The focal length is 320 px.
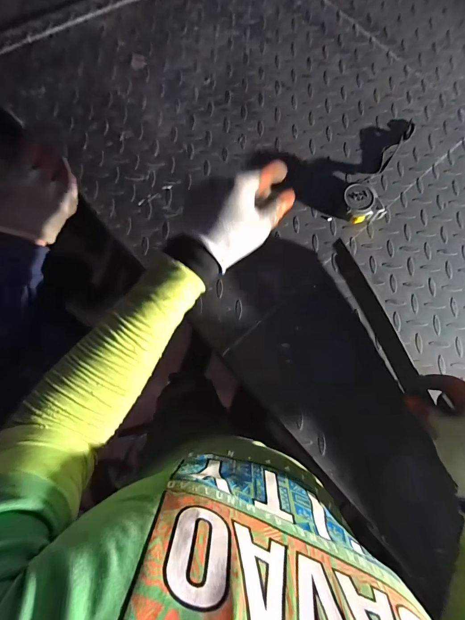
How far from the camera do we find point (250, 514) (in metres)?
0.245

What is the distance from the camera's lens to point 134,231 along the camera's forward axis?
50.2 cm

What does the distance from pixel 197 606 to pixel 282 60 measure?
75.3 centimetres

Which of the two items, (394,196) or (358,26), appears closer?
(394,196)

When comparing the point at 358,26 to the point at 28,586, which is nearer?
the point at 28,586

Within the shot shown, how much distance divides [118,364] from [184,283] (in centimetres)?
10.9

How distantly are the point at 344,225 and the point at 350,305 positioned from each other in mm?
138

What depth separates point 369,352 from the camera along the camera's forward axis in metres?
0.476

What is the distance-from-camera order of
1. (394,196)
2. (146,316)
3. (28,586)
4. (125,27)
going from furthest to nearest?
1. (125,27)
2. (394,196)
3. (146,316)
4. (28,586)

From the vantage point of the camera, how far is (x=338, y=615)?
19.5 cm

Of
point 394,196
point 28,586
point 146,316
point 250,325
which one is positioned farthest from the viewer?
point 394,196

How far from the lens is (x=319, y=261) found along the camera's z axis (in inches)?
19.73

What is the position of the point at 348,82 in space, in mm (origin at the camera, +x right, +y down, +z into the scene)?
(210, -411, 570)

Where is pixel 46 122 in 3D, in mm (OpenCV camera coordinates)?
(-317, -319, 537)

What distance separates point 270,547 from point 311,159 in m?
0.546

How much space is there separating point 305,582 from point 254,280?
14.11 inches

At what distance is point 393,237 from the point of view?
509 millimetres

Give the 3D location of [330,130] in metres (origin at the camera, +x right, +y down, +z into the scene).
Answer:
(0.172, -0.315, 0.553)

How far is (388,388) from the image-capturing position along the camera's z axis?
457 mm

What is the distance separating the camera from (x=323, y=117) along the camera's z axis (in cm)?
55.8

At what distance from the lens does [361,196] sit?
0.489m

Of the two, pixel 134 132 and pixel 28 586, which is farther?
pixel 134 132

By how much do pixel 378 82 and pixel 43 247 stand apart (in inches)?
25.06
